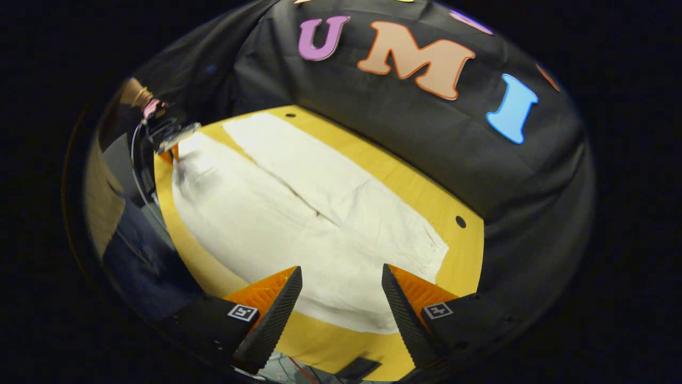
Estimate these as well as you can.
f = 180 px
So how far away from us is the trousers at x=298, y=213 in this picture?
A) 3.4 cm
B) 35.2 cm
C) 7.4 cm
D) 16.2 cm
B

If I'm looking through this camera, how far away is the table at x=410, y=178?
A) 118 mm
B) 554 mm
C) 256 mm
B

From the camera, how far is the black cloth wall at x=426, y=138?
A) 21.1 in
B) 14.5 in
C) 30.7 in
A

